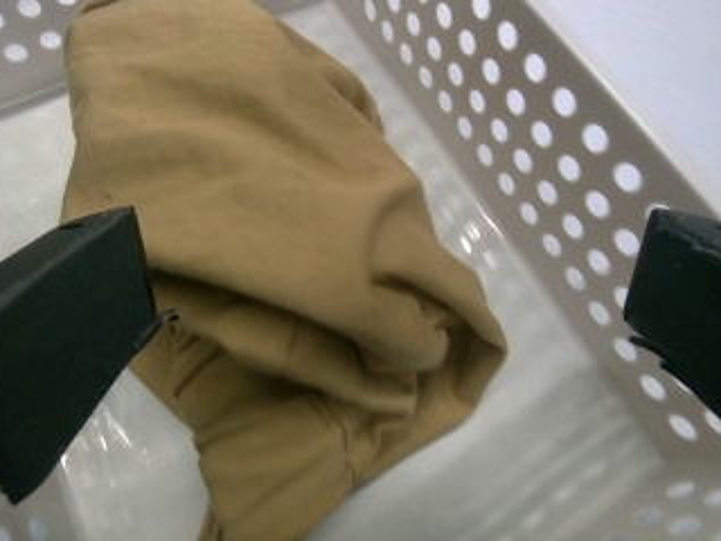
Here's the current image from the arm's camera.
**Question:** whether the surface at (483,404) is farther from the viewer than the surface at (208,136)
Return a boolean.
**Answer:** True

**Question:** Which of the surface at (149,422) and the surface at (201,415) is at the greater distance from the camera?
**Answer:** The surface at (149,422) is further away.

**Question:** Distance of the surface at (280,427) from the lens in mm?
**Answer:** I'd estimate 127 mm.

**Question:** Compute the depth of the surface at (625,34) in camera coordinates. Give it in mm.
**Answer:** Approximately 261 mm.

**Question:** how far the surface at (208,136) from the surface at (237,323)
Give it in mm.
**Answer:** I'd say 46 mm.

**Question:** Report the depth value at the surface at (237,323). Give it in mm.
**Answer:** Approximately 110 mm.

